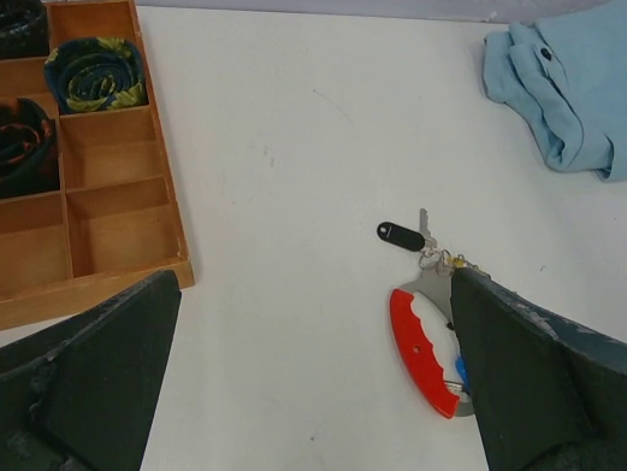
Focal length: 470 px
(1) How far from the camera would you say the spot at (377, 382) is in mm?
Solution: The depth is 391 millimeters.
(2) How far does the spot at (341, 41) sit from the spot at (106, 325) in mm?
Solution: 573 millimeters
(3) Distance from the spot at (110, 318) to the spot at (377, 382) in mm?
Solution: ~320 millimeters
